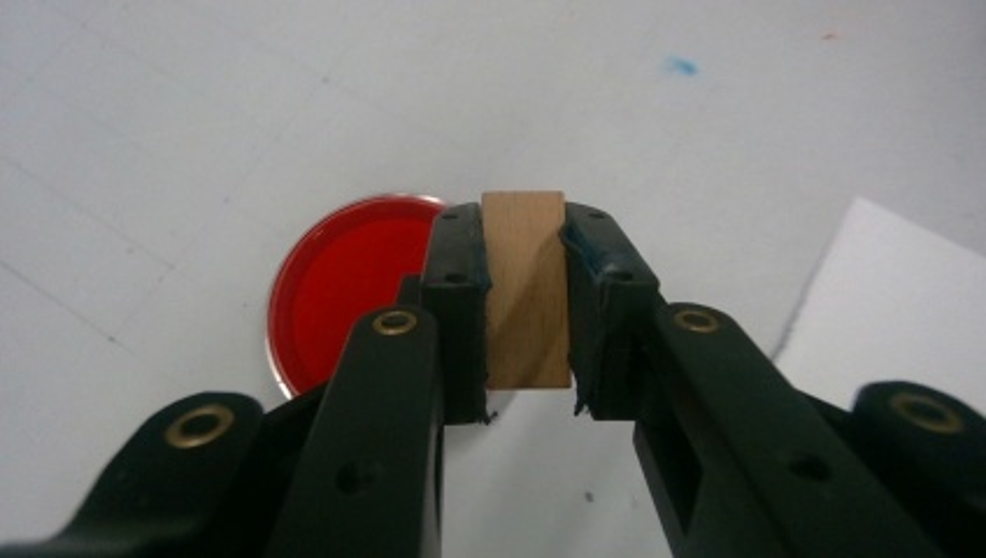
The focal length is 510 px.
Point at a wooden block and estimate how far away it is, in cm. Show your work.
Position in the image: (522, 215)
Endpoints: (522, 195), (528, 388)
Span in pixels = sqrt((528 - 522)**2 + (388 - 195)**2) = 193 px
Real span ~ 3.9 cm
Distance = focal length * real span / span in pixels = 510 * 3.9 / 193 = 10.3 cm
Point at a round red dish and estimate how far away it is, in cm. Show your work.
Position in the image: (363, 247)
Endpoints: (271, 359), (410, 196)
Span in pixels = sqrt((410 - 271)**2 + (359 - 196)**2) = 214 px
Real span ~ 6.7 cm
Distance = focal length * real span / span in pixels = 510 * 6.7 / 214 = 16.0 cm
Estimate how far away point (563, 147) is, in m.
0.186
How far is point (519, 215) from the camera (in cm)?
10.3
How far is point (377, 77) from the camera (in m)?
0.197
